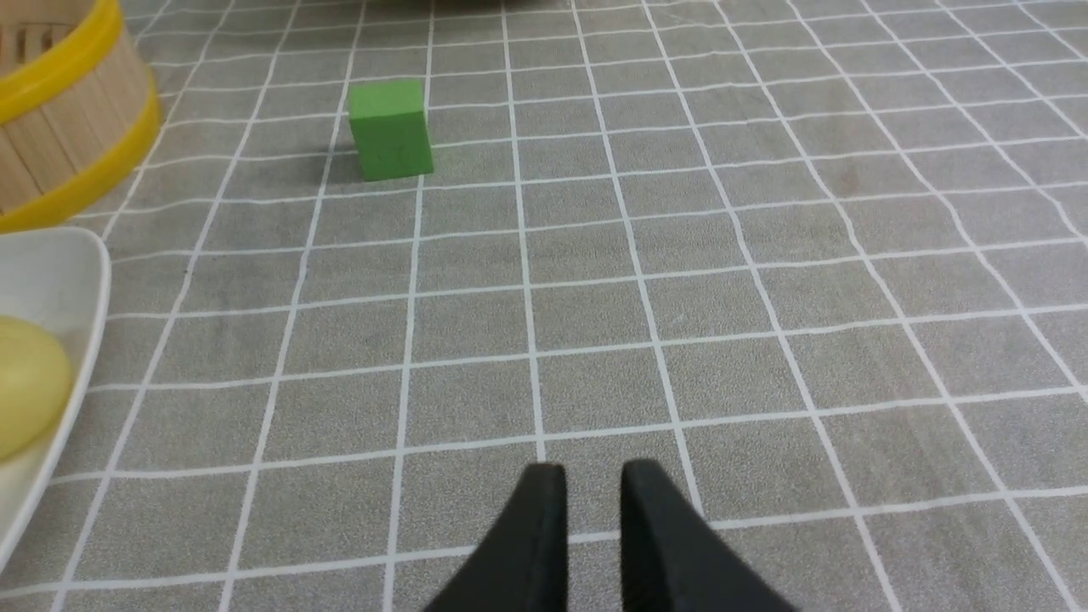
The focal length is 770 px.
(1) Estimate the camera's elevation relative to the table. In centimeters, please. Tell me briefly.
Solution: The camera is 21.3 cm above the table.
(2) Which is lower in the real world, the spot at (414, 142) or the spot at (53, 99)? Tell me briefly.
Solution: The one that's lower is the spot at (414, 142).
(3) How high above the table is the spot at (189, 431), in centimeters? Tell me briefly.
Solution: Measured up from the table, the spot at (189, 431) is at 0.0 cm.
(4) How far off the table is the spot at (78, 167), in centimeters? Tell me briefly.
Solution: The spot at (78, 167) is 2.0 cm above the table.
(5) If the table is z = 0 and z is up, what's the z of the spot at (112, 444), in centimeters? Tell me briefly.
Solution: Measured up from the table, the spot at (112, 444) is at 0.0 cm.
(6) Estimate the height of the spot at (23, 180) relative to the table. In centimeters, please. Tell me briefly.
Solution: Measured up from the table, the spot at (23, 180) is at 2.7 cm.
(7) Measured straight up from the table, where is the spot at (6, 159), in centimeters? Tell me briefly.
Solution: Relative to the table, the height of the spot at (6, 159) is 3.9 cm.
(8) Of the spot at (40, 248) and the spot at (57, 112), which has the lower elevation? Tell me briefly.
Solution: The one that's lower is the spot at (40, 248).
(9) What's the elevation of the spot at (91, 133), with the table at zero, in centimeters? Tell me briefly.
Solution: Measured up from the table, the spot at (91, 133) is at 3.0 cm.
